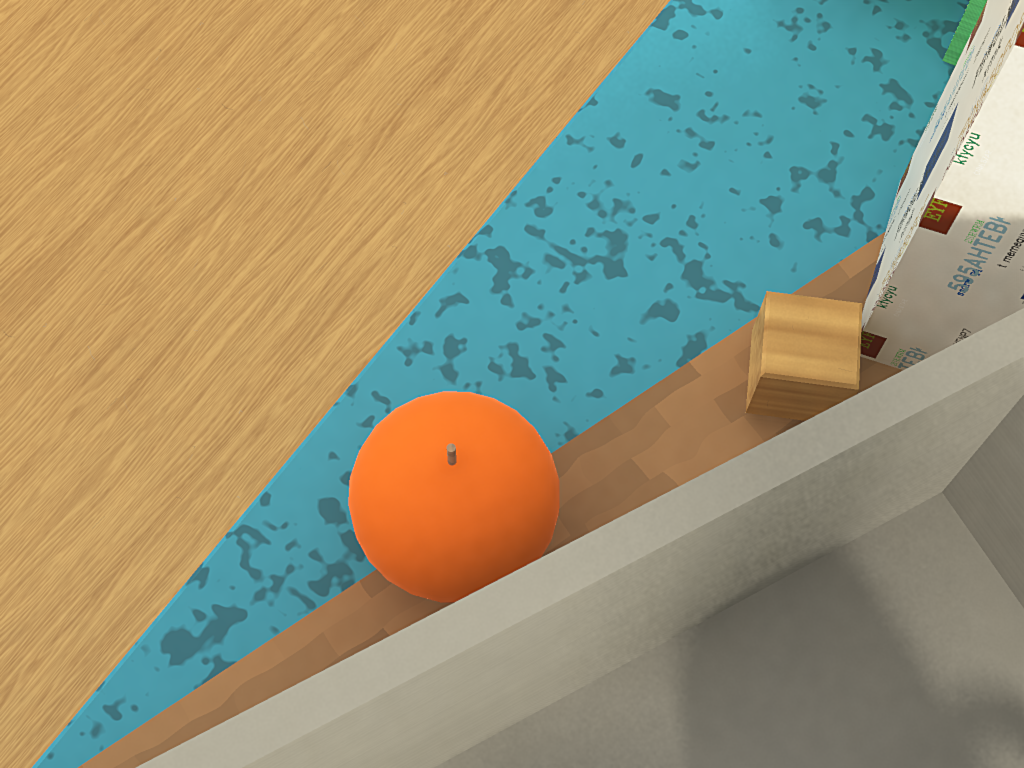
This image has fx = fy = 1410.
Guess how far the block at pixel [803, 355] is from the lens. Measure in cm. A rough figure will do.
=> 44cm.
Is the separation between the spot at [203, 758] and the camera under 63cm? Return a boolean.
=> True
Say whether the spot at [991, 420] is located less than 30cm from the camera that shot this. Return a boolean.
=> False
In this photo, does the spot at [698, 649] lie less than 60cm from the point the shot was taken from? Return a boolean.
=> True
